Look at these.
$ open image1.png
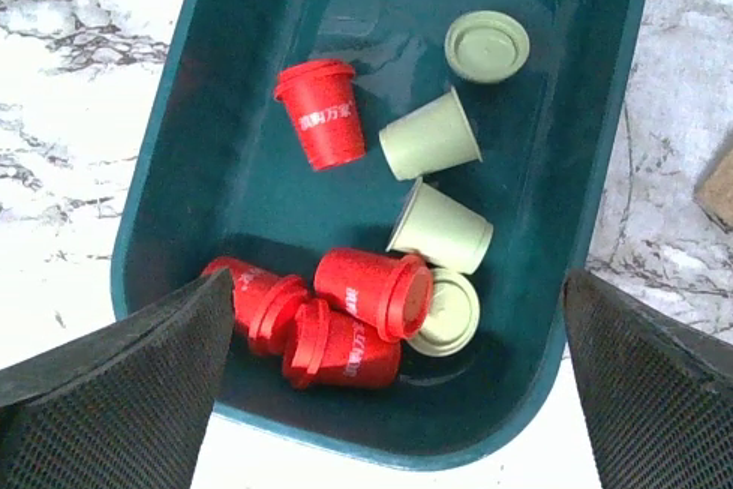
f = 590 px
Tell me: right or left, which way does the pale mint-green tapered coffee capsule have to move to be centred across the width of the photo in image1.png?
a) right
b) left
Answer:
b) left
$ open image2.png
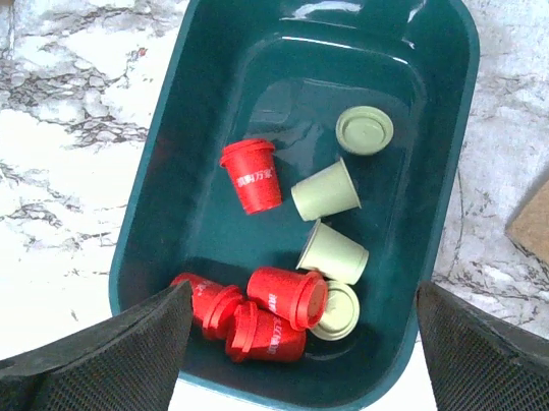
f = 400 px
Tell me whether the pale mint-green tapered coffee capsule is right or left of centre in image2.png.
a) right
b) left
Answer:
a) right
